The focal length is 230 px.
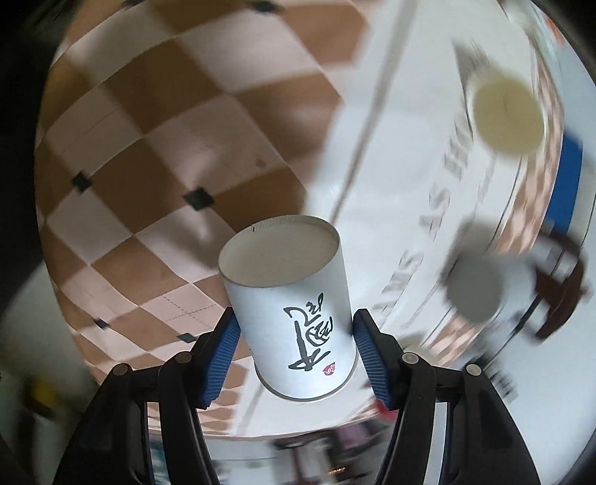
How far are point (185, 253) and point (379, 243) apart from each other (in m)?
0.12

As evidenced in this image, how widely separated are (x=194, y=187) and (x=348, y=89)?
93 millimetres

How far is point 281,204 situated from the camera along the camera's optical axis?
0.12m

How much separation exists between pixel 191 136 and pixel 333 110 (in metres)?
0.07

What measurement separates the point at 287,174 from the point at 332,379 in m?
0.11

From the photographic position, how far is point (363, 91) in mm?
96

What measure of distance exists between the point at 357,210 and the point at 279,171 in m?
0.05

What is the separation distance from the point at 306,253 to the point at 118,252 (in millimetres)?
109

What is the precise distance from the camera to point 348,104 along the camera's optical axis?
0.325ft

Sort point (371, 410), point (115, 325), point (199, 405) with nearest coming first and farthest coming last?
point (199, 405) → point (115, 325) → point (371, 410)

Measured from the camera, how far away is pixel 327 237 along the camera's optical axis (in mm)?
96

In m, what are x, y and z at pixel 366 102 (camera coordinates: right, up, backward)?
(0.038, 0.081, -0.100)

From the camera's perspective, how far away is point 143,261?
0.370ft

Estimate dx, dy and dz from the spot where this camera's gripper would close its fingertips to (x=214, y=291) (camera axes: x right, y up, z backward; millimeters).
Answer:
(-52, 13, -5)

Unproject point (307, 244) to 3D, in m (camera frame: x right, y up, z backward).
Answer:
(0.005, 0.004, -0.094)

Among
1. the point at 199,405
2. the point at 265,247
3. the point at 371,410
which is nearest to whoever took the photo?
the point at 199,405

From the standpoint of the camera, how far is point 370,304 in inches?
6.93

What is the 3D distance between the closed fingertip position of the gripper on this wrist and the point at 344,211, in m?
0.07

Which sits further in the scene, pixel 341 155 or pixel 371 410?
pixel 371 410

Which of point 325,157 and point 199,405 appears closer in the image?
point 199,405

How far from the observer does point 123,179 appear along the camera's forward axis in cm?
8.8

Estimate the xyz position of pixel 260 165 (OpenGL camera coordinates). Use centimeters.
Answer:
(-1.8, 4.3, -10.6)

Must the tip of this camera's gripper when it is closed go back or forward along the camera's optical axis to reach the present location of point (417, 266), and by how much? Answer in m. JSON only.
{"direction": "forward", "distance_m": 0.040}

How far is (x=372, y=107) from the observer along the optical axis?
102mm

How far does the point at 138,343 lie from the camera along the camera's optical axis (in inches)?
5.55

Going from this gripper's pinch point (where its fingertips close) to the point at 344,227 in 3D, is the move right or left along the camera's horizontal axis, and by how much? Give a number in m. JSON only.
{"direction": "right", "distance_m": 0.028}

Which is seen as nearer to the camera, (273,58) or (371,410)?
(273,58)
